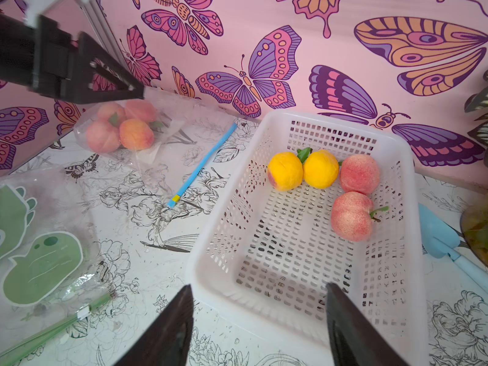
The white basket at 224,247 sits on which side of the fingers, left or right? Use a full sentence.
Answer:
Measured against the claw, the white basket at 224,247 lies left.
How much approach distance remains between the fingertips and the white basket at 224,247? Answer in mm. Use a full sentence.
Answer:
The axial distance from the jaws to the white basket at 224,247 is 174 mm.
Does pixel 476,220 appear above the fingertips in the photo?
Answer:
Yes.
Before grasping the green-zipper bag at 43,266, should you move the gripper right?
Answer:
No.
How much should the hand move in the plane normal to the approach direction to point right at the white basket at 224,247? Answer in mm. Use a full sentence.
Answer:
To center the white basket at 224,247 on the tool axis, the gripper moves 54 mm left and 138 mm down.
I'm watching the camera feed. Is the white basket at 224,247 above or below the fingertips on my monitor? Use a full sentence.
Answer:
In the frame, the white basket at 224,247 is above the fingertips.
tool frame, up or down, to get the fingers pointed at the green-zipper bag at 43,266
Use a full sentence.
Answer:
To aim directly at the green-zipper bag at 43,266, the end effector must shift, in its own frame, down.
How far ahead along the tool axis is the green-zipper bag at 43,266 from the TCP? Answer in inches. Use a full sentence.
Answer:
Along where the gripper points, the separation between its tips and the green-zipper bag at 43,266 is 7.0 in.
